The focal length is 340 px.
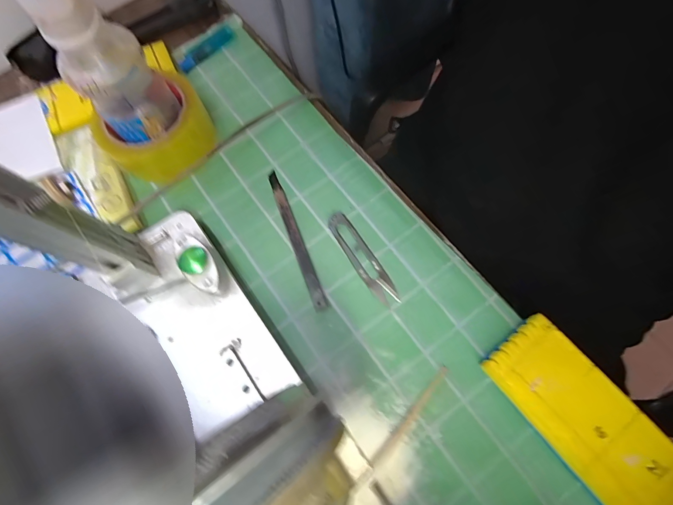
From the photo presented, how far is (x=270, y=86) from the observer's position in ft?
1.251

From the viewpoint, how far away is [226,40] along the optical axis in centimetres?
40.2

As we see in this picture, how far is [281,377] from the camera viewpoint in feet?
0.892

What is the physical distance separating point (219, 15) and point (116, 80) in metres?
0.225

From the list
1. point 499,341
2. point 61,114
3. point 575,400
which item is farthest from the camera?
point 61,114

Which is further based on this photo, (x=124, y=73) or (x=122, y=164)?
(x=122, y=164)

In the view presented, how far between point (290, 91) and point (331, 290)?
22.9 centimetres

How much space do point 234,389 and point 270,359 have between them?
0.034m

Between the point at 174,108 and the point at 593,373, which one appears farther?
the point at 174,108

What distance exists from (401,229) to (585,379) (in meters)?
0.189

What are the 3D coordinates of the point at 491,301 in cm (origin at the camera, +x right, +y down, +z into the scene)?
(14.0, 4.5, 30.6)

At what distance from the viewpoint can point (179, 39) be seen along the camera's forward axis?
1.324ft

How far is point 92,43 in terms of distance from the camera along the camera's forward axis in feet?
0.776

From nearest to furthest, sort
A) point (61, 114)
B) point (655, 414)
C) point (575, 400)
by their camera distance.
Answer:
point (575, 400) < point (655, 414) < point (61, 114)

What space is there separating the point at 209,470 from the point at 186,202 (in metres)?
0.291

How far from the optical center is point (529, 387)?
0.260 m

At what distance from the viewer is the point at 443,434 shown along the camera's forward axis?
275mm

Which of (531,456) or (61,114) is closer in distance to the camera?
(531,456)

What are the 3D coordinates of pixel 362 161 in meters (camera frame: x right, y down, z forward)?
(0.027, -0.095, 0.354)

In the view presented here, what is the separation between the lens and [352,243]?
325 millimetres

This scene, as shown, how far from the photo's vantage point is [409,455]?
0.271 meters

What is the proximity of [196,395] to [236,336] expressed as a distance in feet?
0.170

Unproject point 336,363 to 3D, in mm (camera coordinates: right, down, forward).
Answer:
(0, 96, 294)
